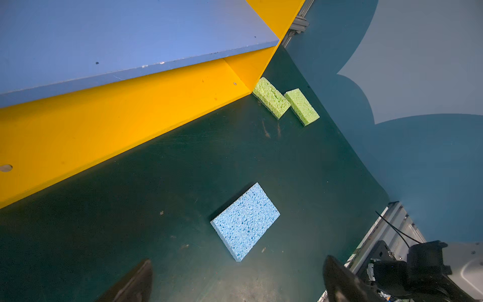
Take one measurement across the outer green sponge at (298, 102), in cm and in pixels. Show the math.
Physical size: about 11.2 cm
Endpoints: (289, 90), (312, 121)
Size in pixels = sqrt((312 - 289)^2 + (121 - 90)^2) = 39 px
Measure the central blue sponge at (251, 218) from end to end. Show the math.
Physical size: about 11.7 cm
Endpoints: (223, 242), (271, 202)
Size in pixels = sqrt((271 - 223)^2 + (242 - 202)^2) = 62 px
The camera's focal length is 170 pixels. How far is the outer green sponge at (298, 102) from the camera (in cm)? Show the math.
Distance = focal length * physical size / size in pixels = 170 * 11.2 / 39 = 48.8 cm
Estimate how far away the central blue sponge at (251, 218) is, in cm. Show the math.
Distance = focal length * physical size / size in pixels = 170 * 11.7 / 62 = 32.1 cm
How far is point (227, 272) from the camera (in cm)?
27.1
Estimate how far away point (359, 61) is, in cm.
53.9
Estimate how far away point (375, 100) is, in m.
0.536
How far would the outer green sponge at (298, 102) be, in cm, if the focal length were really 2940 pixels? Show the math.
Distance = focal length * physical size / size in pixels = 2940 * 11.2 / 39 = 844.3 cm
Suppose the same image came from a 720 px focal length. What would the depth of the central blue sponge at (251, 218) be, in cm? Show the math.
Distance = focal length * physical size / size in pixels = 720 * 11.7 / 62 = 135.9 cm
